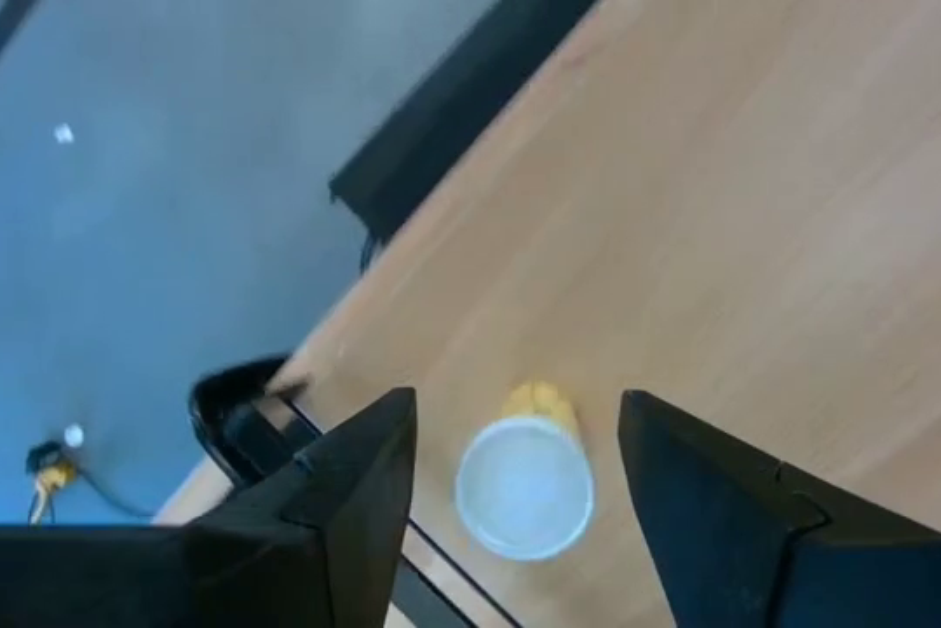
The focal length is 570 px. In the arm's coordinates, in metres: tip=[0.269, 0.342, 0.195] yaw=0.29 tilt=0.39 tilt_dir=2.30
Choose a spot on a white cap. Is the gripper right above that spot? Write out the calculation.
White cap: at (525, 485)
Spot straight below the gripper: (529, 417)
Error right in the image ≈ -0.001 m
Error up in the image ≈ -0.013 m
Image right, in the arm's axes = (cos(yaw), sin(yaw)) = (cos(0.29), sin(0.29)) = (0.958, 0.286)
Image up, in the arm's axes = (-sin(yaw), cos(yaw)) = (-0.286, 0.958)
Move = error right · image right + error up · image up = -0.001 · (0.958, 0.286) + (-0.013) · (-0.286, 0.958) = (0.003, -0.013) m
Goal = tip + move = (0.269, 0.342) + (0.003, -0.013) = (0.272, 0.329) m
Distance to move = √(0.003² + (-0.013)²) = 0.013 m
Lined up (within 0.02 m)? 0.013 < 0.02, so yes
